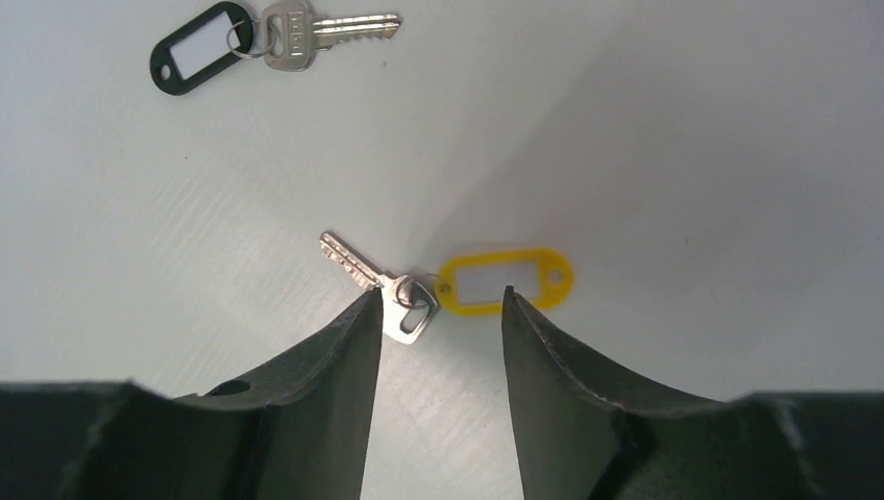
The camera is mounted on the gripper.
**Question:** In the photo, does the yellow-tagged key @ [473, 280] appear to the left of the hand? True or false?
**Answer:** false

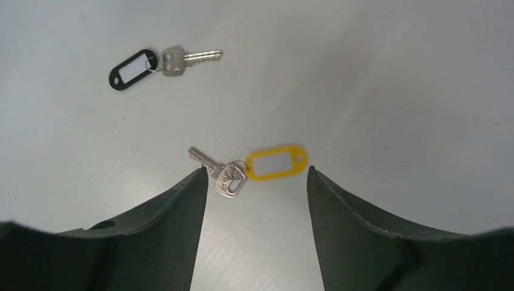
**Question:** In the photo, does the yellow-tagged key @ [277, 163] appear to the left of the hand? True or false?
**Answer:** false

